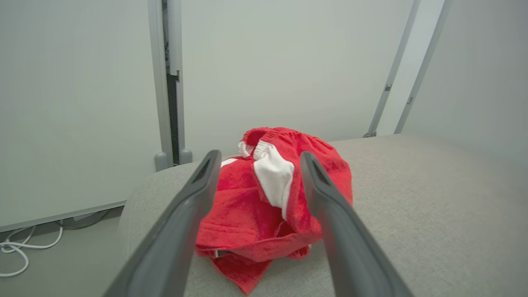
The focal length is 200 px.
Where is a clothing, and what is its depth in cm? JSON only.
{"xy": [259, 226], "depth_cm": 18.3}
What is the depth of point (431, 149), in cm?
58.8
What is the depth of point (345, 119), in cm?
104.5
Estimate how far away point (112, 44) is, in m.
0.477
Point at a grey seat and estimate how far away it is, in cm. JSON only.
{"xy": [440, 199], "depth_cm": 36.0}
